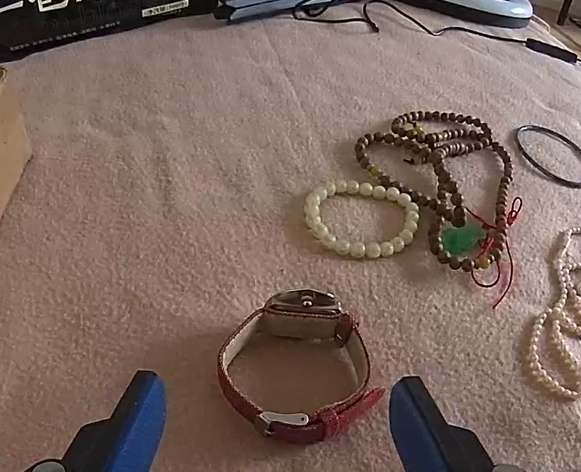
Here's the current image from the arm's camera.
From the camera, how far is the pink blanket seen at x=196, y=182, in mm? Tell me briefly.
=> Somewhere near 254 millimetres.
From the camera, how far is pixel x=538, y=348, in mm? Tell me briefly.
=> Somewhere near 200 millimetres.
From the camera, how far is pixel x=376, y=275, in mm? Tell me briefly.
=> Somewhere near 221 millimetres.
From the camera, how far is pixel x=492, y=84, in mm? Tell me briefly.
=> Somewhere near 380 millimetres.
From the camera, how far is pixel x=494, y=22, in mm? Tell me briefly.
=> Somewhere near 491 millimetres.
From the camera, how far is pixel x=549, y=93, in mm? Tell me briefly.
=> Somewhere near 389 millimetres.
Tell me the distance from the camera to pixel x=413, y=139. [mm] Tell me briefly.
=> 288 millimetres.
Tell me how far it is between the pink blanket seen at x=196, y=182 and pixel x=494, y=22. [mm] Tell me briefly.
=> Roughly 450 millimetres.
